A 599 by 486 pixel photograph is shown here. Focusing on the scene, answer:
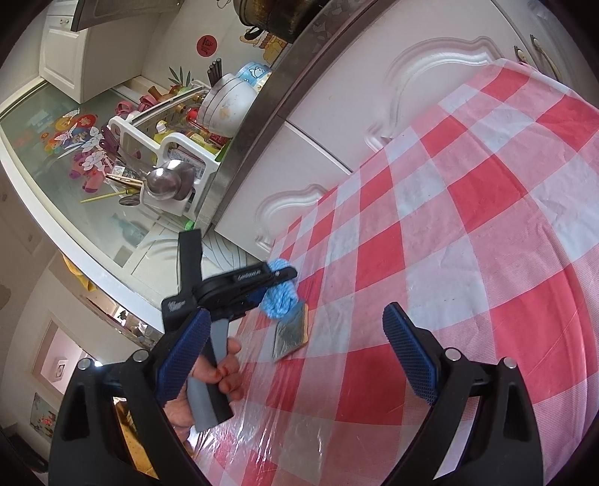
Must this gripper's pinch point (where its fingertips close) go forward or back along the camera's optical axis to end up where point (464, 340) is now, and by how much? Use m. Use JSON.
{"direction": "back", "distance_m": 0.040}

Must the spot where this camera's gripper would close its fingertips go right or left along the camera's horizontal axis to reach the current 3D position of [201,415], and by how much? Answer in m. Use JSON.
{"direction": "left", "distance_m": 0.088}

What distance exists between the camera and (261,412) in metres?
0.199

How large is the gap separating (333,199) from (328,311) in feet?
0.718

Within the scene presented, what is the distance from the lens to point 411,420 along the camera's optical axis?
0.277 ft

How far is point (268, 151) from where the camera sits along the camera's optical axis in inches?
15.49

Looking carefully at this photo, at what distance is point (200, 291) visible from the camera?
19.8cm

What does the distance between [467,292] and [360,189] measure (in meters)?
0.230

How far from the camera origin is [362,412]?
11.4cm

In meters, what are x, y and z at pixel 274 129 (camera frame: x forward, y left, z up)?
(0.353, 0.037, 0.194)

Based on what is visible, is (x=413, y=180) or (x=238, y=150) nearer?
(x=413, y=180)

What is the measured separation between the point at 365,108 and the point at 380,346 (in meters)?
0.313

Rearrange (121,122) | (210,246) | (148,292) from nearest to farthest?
(121,122)
(148,292)
(210,246)

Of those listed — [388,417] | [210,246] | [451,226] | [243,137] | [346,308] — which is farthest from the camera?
[210,246]

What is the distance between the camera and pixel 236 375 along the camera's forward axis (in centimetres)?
20.0

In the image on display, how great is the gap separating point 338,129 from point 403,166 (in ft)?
0.459

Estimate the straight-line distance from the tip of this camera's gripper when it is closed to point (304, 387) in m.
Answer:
0.103

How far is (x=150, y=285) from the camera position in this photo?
0.547 m

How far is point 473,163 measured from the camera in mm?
140

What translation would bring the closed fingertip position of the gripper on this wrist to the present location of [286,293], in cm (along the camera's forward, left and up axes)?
(14.4, 1.3, -2.4)

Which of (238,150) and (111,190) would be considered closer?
(238,150)

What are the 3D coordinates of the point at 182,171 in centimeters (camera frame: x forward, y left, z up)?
(46.0, 26.2, 16.6)

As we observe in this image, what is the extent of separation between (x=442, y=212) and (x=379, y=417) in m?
0.153

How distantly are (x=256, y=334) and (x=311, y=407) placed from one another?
0.645 feet

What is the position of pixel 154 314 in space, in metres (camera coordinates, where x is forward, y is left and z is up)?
(0.495, 0.369, -0.183)

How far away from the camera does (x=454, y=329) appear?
0.098 m

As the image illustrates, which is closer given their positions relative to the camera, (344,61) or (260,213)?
(344,61)
